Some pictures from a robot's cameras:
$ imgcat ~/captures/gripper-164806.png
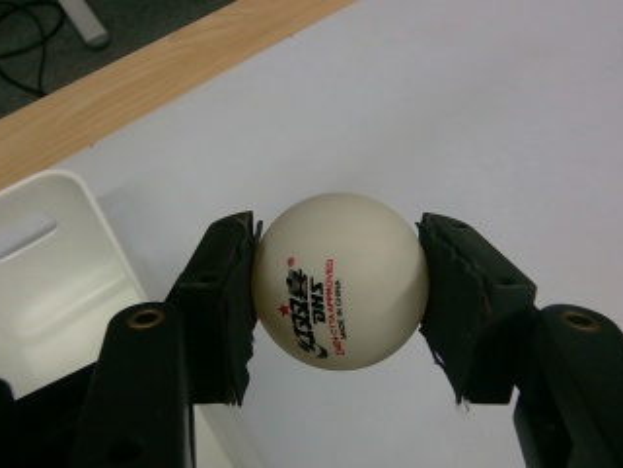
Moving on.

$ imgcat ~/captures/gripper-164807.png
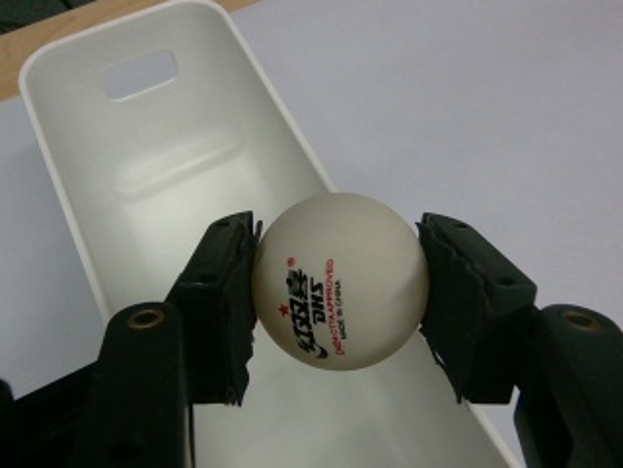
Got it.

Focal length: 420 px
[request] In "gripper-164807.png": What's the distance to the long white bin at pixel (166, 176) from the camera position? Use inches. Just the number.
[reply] 10.7
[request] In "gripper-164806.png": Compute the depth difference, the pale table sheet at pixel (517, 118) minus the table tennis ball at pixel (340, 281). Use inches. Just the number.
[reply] 10.4
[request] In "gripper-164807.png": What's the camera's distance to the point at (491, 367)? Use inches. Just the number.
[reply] 3.1
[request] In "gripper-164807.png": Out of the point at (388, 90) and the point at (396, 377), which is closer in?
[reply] point at (396, 377)
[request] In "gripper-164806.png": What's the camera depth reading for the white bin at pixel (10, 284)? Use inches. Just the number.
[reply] 9.7
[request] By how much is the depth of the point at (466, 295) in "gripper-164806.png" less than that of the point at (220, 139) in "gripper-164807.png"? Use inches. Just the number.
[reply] 7.7
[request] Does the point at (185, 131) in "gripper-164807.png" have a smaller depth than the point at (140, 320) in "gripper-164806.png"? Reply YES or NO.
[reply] NO
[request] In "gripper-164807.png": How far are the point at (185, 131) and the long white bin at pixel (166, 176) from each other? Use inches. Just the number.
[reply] 1.2
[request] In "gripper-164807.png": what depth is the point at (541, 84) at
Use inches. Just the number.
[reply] 12.1
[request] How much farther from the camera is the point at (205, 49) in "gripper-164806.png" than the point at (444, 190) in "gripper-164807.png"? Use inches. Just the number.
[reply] 5.4
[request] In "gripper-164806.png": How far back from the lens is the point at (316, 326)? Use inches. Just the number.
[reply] 3.3
